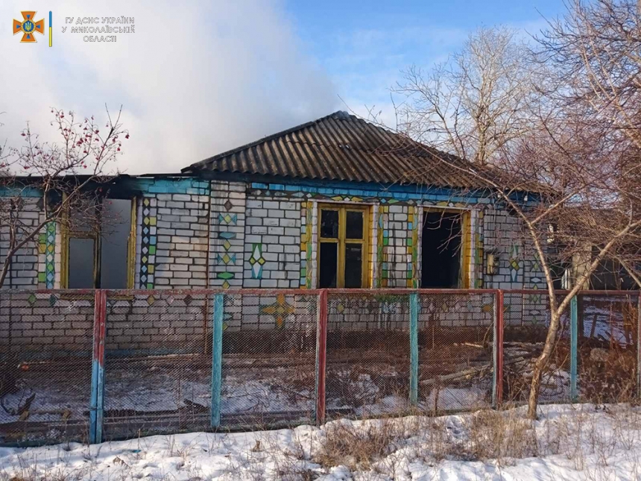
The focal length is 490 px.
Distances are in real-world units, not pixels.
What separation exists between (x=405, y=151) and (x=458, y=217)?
76.0 inches

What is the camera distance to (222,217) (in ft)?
27.3

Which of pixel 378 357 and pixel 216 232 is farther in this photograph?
pixel 216 232

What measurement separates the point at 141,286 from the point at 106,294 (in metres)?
3.82

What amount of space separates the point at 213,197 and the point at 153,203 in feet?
3.19

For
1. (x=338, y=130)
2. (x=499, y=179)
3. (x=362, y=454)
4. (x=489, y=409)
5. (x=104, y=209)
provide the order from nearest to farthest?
(x=362, y=454) < (x=489, y=409) < (x=499, y=179) < (x=104, y=209) < (x=338, y=130)

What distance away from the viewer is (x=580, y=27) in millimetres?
5797

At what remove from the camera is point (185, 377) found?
4.89 meters

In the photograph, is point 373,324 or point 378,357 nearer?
point 378,357

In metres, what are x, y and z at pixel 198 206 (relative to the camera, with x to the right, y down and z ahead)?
(-2.06, -0.58, 8.29)

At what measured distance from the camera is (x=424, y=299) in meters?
5.36

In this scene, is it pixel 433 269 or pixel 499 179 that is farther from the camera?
pixel 433 269

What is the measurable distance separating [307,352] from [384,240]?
4528 mm

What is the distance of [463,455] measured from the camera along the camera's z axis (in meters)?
4.20

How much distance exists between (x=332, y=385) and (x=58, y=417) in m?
2.56

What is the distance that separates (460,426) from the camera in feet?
15.9

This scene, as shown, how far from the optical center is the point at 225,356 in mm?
4938

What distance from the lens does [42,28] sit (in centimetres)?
978

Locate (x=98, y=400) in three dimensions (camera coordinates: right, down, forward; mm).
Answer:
(-1969, 1423, 4363)

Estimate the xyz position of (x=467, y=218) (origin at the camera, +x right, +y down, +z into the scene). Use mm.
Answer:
(2918, -429, 9742)

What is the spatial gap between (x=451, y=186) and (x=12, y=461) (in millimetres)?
7679

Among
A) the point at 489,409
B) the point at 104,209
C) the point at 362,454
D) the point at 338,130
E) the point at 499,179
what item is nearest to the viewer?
the point at 362,454

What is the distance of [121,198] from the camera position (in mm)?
8312
